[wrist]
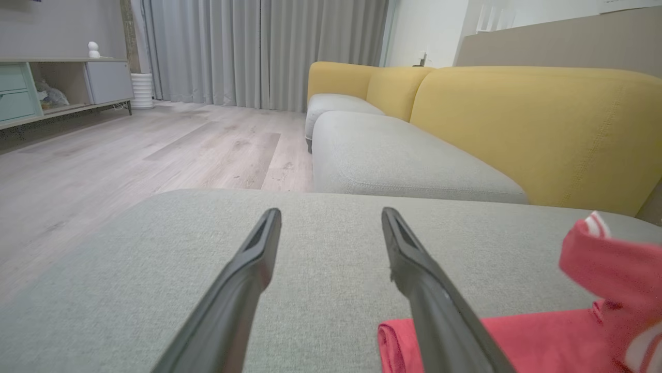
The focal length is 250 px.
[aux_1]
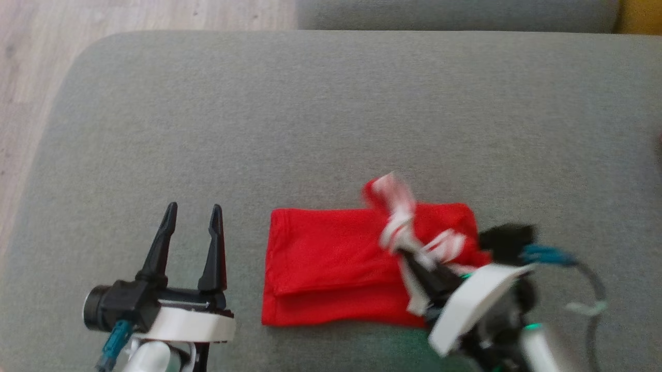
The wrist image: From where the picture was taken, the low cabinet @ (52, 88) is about 1.72 metres away.
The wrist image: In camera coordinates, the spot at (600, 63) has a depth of 0.80 metres.
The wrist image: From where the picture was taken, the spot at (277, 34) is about 3.13 metres away.
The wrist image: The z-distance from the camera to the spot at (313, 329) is 0.20 metres.
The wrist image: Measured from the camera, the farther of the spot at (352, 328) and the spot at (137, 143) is the spot at (137, 143).
